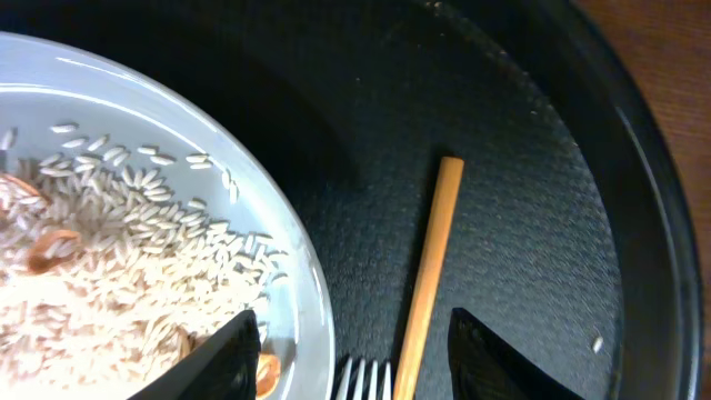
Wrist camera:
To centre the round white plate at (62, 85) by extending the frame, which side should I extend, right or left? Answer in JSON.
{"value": "left"}
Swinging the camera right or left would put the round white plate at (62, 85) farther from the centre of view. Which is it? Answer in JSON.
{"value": "right"}
